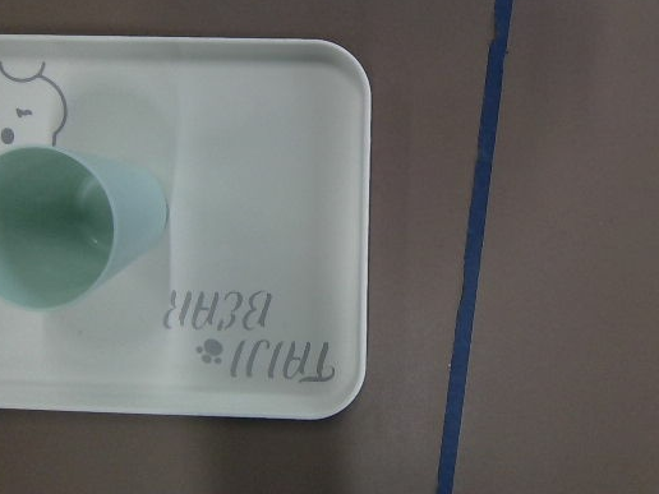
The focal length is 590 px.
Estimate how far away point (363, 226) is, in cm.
34.9
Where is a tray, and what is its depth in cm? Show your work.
Location: (238, 318)
Edges: (172, 413), (178, 38)
Apparent size = √((178 - 172)² + (413 - 38)²) = 375 px
Real size ≈ 22.4 cm
Distance = focal length · real size / apparent size = 590 · 22.4 / 375 = 35.2 cm
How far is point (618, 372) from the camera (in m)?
0.35
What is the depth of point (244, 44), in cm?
34.2
